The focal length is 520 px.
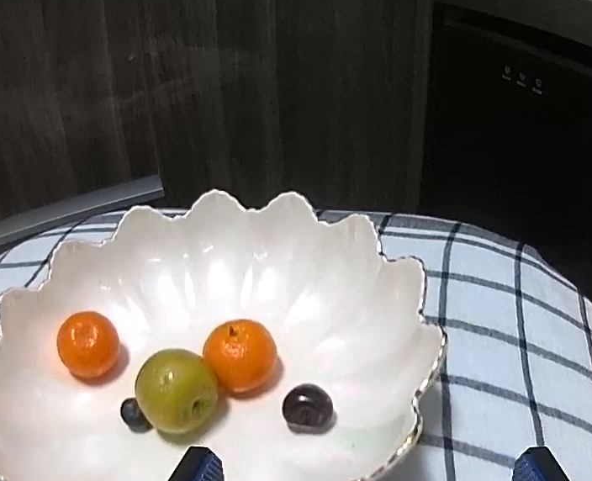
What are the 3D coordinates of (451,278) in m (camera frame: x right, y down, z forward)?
(0.123, 0.029, 0.398)

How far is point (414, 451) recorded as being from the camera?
27.1 centimetres

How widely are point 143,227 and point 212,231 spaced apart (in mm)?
54

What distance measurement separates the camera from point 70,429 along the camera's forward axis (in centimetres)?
29.1

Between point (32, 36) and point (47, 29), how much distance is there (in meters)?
0.02

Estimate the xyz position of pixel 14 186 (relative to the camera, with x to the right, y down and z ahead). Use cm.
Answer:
(-39.4, -8.7, 64.8)

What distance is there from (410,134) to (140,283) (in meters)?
0.57

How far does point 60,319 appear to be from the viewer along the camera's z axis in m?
0.34

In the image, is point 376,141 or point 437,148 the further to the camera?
point 376,141

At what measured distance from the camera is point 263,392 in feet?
1.03

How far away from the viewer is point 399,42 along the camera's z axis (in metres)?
0.73

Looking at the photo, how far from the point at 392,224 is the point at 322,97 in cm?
34.4

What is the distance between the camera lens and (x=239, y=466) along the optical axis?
0.881 ft

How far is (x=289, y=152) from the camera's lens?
30.56 inches

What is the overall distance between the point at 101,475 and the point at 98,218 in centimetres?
32.7

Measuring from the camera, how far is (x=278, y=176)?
0.79 meters

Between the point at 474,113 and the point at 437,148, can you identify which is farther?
the point at 437,148

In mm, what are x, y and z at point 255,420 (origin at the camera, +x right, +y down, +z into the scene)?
(-26, 106, 295)

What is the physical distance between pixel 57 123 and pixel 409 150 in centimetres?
54.4

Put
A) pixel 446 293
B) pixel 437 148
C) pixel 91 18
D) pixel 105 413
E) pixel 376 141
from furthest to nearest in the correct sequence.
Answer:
pixel 376 141 → pixel 437 148 → pixel 91 18 → pixel 446 293 → pixel 105 413

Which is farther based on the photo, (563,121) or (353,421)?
(563,121)

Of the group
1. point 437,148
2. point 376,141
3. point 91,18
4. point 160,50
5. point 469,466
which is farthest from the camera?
point 376,141

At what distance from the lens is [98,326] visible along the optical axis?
0.32m
